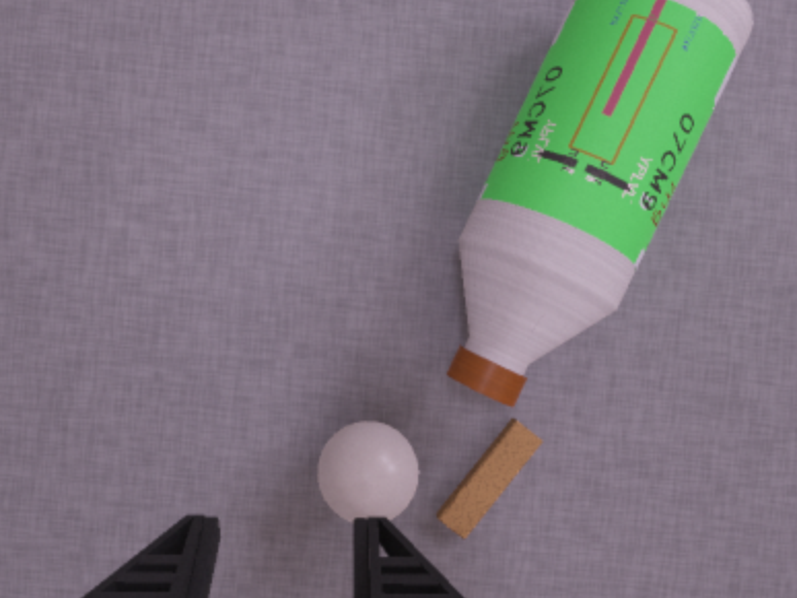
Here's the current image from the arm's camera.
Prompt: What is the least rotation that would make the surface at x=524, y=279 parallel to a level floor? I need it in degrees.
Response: 36

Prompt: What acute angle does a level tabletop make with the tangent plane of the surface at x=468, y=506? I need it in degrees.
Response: 1

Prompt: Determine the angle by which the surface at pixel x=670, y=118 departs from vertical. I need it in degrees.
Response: 69

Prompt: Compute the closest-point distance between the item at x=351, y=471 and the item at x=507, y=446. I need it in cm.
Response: 2.1

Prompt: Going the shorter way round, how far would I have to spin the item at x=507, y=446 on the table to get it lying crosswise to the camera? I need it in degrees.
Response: 52

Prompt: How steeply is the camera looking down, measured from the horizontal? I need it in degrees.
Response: 86

